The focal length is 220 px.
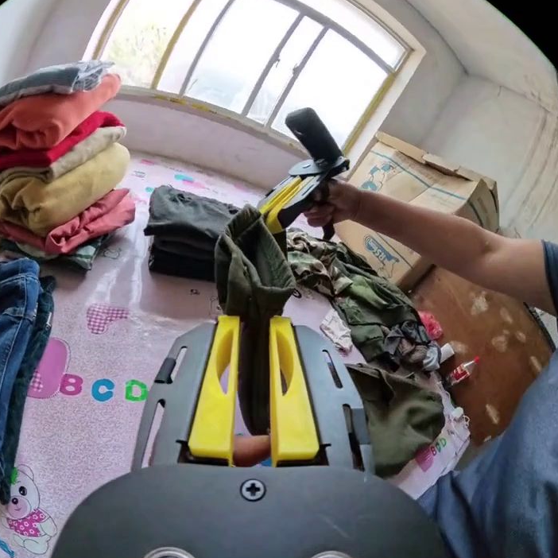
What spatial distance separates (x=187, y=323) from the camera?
0.528 meters

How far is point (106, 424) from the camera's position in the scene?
251 mm

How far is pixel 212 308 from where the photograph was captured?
61.1 centimetres

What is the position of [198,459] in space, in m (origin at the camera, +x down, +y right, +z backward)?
(0.055, -0.024, -0.051)

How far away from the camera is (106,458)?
209 millimetres

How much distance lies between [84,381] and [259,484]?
0.457m

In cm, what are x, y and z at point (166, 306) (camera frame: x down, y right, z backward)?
(6.4, -29.4, -53.5)

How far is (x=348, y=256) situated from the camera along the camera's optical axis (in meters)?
1.475

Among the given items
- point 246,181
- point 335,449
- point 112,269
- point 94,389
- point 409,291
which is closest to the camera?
point 335,449

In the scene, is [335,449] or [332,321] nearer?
[335,449]

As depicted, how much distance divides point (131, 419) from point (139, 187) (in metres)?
1.166

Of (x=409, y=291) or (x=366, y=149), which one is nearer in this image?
(x=409, y=291)

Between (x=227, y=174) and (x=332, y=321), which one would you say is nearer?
(x=332, y=321)

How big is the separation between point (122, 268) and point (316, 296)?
0.769m

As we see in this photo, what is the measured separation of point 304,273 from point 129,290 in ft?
2.121

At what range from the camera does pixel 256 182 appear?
83.42 inches

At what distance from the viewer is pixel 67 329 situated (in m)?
0.338

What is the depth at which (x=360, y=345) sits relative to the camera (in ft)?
2.783

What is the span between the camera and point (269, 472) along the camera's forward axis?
44 mm

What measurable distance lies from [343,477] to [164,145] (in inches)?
87.50

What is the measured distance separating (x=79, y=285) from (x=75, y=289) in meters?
0.017

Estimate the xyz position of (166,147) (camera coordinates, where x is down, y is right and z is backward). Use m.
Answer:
(-1.187, -0.912, -1.637)

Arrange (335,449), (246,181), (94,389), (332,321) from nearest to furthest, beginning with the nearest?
(335,449) → (94,389) → (332,321) → (246,181)
